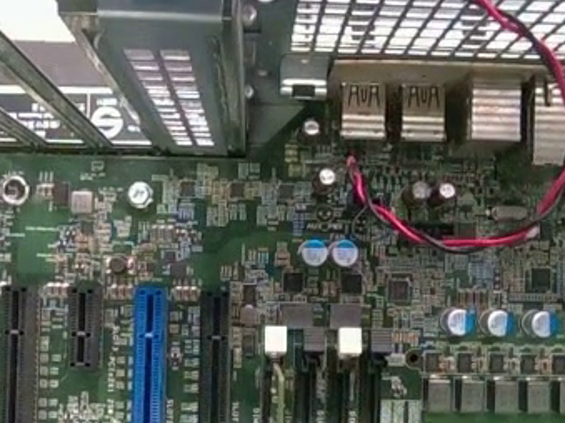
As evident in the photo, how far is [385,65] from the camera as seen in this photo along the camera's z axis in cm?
18.7

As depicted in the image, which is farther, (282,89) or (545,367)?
(545,367)

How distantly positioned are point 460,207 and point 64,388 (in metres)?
0.14

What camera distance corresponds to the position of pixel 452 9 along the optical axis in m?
0.15

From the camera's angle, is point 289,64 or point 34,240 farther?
point 34,240

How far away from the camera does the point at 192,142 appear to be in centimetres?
19.9

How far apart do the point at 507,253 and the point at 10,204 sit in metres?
0.16

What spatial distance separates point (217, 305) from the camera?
0.20 meters

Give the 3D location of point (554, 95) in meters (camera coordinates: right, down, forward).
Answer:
(0.077, -0.033, 0.191)

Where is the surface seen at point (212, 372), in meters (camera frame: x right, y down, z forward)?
(-0.022, 0.051, 0.202)

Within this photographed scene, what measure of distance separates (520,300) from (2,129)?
0.553 feet

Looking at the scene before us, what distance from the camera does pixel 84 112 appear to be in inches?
6.72

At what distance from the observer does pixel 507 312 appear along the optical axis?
0.21 meters

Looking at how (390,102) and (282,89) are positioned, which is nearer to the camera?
(282,89)

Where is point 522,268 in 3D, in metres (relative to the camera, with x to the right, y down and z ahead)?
(0.078, 0.019, 0.216)

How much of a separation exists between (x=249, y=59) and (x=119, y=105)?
0.04 metres

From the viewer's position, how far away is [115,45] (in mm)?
117

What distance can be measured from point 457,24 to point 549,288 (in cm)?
9.9

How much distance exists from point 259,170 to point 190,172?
22 millimetres

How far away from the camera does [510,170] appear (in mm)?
210

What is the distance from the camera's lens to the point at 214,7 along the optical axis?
107 millimetres
